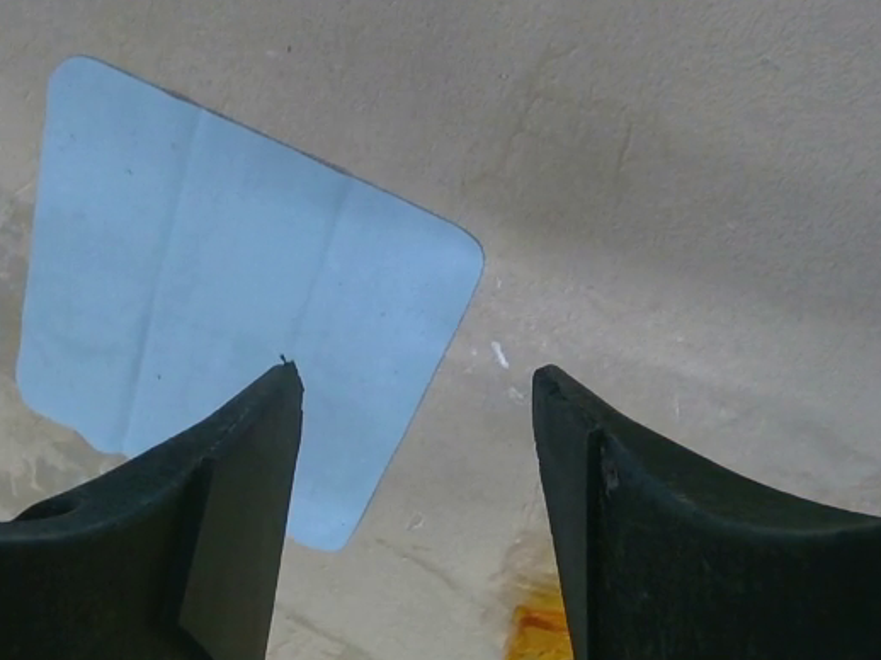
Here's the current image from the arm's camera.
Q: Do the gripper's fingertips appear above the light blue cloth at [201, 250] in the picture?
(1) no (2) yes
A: 1
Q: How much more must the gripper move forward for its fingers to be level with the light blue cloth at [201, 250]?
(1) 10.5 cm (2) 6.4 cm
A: 2
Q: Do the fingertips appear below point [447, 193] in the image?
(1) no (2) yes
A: 2
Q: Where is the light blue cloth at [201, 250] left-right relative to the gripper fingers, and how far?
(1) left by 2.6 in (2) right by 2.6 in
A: 1
